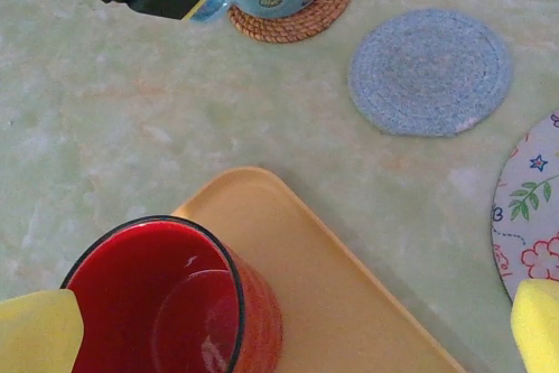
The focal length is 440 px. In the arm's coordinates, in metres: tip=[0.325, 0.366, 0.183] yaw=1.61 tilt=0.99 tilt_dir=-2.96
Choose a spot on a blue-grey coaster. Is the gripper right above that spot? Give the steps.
Blue-grey coaster: at (431, 72)
Going straight down, the gripper lands at: (360, 358)
Gap right in the picture ≈ 0.067 m
Gap up in the picture ≈ 0.174 m
Picture right, in the arm's axes = (cos(yaw), sin(yaw)) = (cos(1.61), sin(1.61)) = (-0.039, 0.999)
Picture up, in the arm's axes = (-sin(yaw), cos(yaw)) = (-0.999, -0.039)
Move = gap right * picture right + gap up * picture up = 0.067 * (-0.039, 0.999) + 0.174 * (-0.999, -0.039) = (-0.176, 0.060) m
New position = tip + move = (0.325, 0.366) + (-0.176, 0.060) = (0.149, 0.426) m
Distance to move = sqrt((-0.176)^2 + 0.060^2) = 0.186 m
Lined up (within 0.02 m)? 0.186 >= 0.02, so no
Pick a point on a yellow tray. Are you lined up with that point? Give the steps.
Yellow tray: at (352, 315)
Going straight down, the gripper lands at: (360, 358)
Gap right in the picture ≈ -0.002 m
Gap up in the picture ≈ 0.021 m
Picture right, in the arm's axes = (cos(yaw), sin(yaw)) = (cos(1.61), sin(1.61)) = (-0.039, 0.999)
Picture up, in the arm's axes = (-sin(yaw), cos(yaw)) = (-0.999, -0.039)
Move = gap right * picture right + gap up * picture up = -0.002 * (-0.039, 0.999) + 0.021 * (-0.999, -0.039) = (-0.021, -0.003) m
New position = tip + move = (0.325, 0.366) + (-0.021, -0.003) = (0.304, 0.363) m
Distance to move = sqrt((-0.021)^2 + (-0.003)^2) = 0.021 m
Lined up (within 0.02 m)? 0.021 >= 0.02, so no
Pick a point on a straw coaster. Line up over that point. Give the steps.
Straw coaster: at (314, 7)
Going straight down, the gripper lands at: (360, 358)
Gap right in the picture ≈ -0.011 m
Gap up in the picture ≈ 0.252 m
Picture right, in the arm's axes = (cos(yaw), sin(yaw)) = (cos(1.61), sin(1.61)) = (-0.039, 0.999)
Picture up, in the arm's axes = (-sin(yaw), cos(yaw)) = (-0.999, -0.039)
Move = gap right * picture right + gap up * picture up = -0.011 * (-0.039, 0.999) + 0.252 * (-0.999, -0.039) = (-0.251, -0.021) m
New position = tip + move = (0.325, 0.366) + (-0.251, -0.021) = (0.074, 0.345) m
Distance to move = sqrt((-0.251)^2 + (-0.021)^2) = 0.252 m
Lined up before moving (within 0.02 m)? 0.252 >= 0.02, so no
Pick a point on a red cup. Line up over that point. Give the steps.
Red cup: at (168, 318)
Going straight down, the gripper lands at: (360, 358)
Gap right in the picture ≈ -0.108 m
Gap up in the picture ≈ 0.023 m
Picture right, in the arm's axes = (cos(yaw), sin(yaw)) = (cos(1.61), sin(1.61)) = (-0.039, 0.999)
Picture up, in the arm's axes = (-sin(yaw), cos(yaw)) = (-0.999, -0.039)
Move = gap right * picture right + gap up * picture up = -0.108 * (-0.039, 0.999) + 0.023 * (-0.999, -0.039) = (-0.019, -0.109) m
New position = tip + move = (0.325, 0.366) + (-0.019, -0.109) = (0.306, 0.257) m
Distance to move = sqrt((-0.019)^2 + (-0.109)^2) = 0.111 m
Lined up before moving (within 0.02 m)? 0.111 >= 0.02, so no
